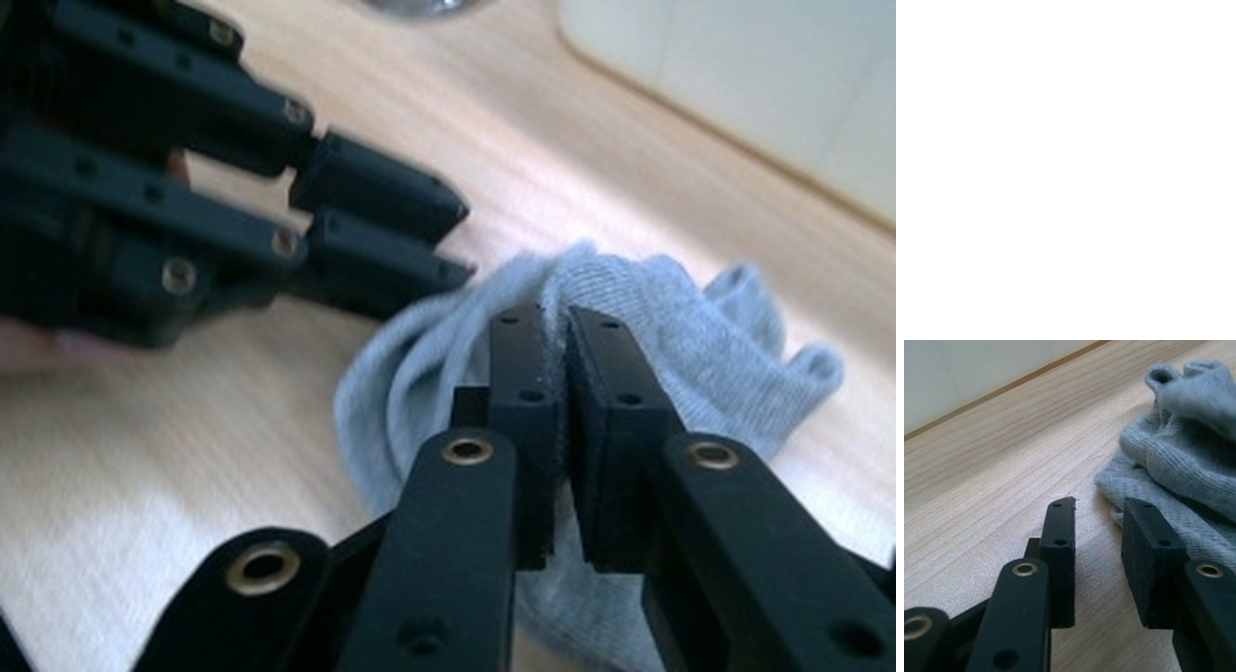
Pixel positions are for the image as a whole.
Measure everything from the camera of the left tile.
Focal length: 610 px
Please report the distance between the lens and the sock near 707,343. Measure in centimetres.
10.7 cm, roughly.
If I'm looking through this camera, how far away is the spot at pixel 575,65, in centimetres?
Around 21.3 cm.
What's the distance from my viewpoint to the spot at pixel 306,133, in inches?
About 5.5 in.
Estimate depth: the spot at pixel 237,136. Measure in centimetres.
Estimated at 14.0 cm.
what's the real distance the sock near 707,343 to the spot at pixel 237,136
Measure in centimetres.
I get 11.0 cm.
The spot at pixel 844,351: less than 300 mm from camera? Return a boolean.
true
